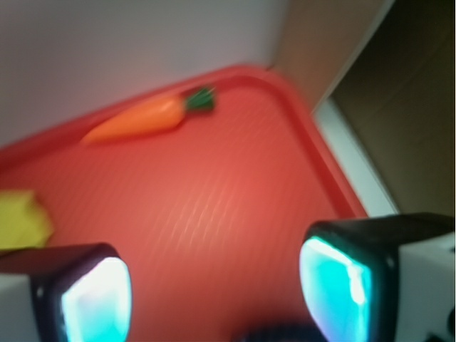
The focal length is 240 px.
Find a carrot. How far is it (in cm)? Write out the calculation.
Position in the image: (154, 115)
Edge pixels: (95, 127), (213, 103)
Size in pixels = √((213 - 95)² + (127 - 103)²) = 120 px
Physical size ≈ 10.3 cm
Depth = focal length · physical size / size in pixels = 240 · 10.3 / 120 = 20.6 cm
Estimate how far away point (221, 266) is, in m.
0.170
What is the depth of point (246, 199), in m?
0.187
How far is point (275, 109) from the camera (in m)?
0.216
